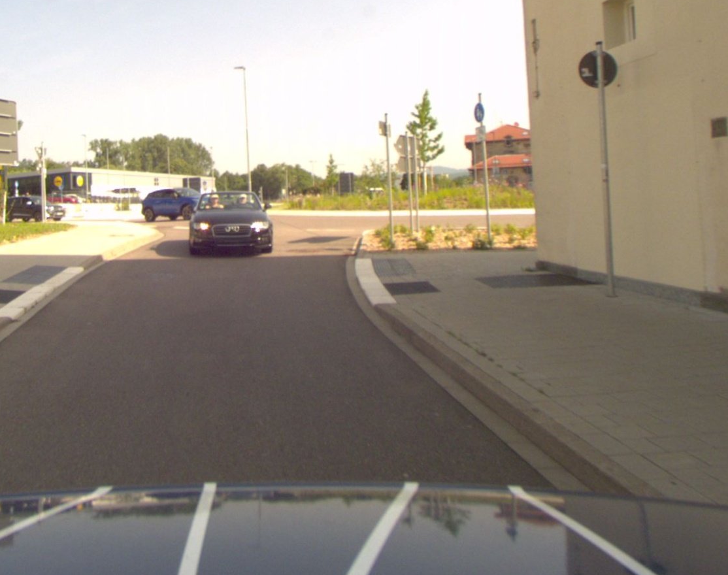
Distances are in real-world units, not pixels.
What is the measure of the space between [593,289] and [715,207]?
2.10 metres

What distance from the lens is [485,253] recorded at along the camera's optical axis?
12988mm

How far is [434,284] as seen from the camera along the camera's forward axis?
958cm

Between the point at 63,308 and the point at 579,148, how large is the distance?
7.05m

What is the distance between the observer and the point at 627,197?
7.59 meters

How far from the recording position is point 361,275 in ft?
35.4

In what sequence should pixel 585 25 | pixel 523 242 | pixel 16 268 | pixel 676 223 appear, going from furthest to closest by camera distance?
pixel 523 242 > pixel 16 268 > pixel 585 25 > pixel 676 223

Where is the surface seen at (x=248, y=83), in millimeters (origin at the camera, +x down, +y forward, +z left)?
(-11365, 31691, 6533)

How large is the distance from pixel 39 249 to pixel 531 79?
10.5 metres

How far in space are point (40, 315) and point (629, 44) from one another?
25.9 ft

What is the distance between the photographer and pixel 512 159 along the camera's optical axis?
279ft

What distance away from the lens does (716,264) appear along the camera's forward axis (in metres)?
6.55

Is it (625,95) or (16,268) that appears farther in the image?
(16,268)

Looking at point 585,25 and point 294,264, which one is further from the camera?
point 294,264

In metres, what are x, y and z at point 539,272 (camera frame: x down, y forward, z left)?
(-0.30, 9.56, -2.33)

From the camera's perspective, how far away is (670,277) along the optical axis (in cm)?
715

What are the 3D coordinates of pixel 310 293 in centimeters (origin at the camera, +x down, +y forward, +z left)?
(7, 909, 89)

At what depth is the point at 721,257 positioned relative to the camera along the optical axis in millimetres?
6534

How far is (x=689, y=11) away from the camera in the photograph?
20.8ft

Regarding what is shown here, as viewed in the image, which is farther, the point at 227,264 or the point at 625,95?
the point at 227,264

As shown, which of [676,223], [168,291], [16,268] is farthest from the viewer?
[16,268]

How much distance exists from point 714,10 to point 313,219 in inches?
755

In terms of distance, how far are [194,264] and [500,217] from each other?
50.4 ft
